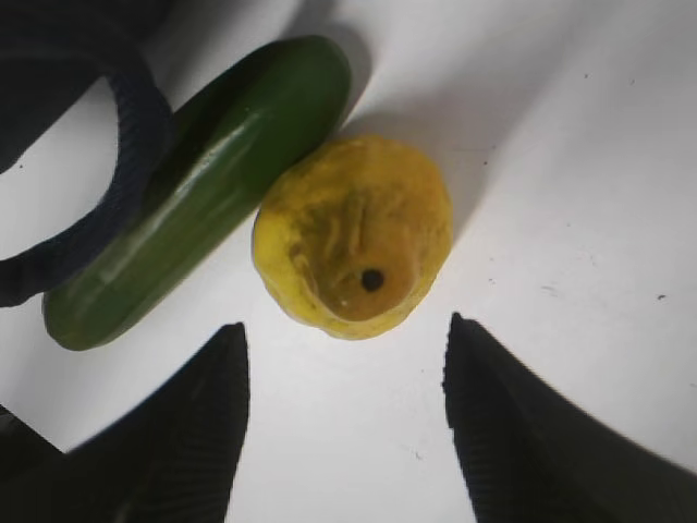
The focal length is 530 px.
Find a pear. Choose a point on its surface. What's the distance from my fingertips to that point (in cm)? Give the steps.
Where the fingertips would meet: pixel (345, 353), depth: about 12.1 cm
Pear: pixel (355, 233), depth: about 15.8 cm
Forward = object depth - fingertip depth = 15.8 - 12.1 = 3.7 cm
Right of the fingertips: about 0.3 cm
Down from the fingertips: about -2.8 cm
Distance = sqrt(forward^2 + right^2 + down^2) = sqrt(3.7^2 + 0.3^2 + (-2.8)^2) = 4.6 cm
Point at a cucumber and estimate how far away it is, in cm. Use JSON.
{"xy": [200, 185], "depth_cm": 19.2}
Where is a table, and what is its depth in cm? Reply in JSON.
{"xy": [588, 163], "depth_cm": 19.6}
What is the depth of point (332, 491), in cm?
26.4
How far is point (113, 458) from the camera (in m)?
0.069
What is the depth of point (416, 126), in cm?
20.9
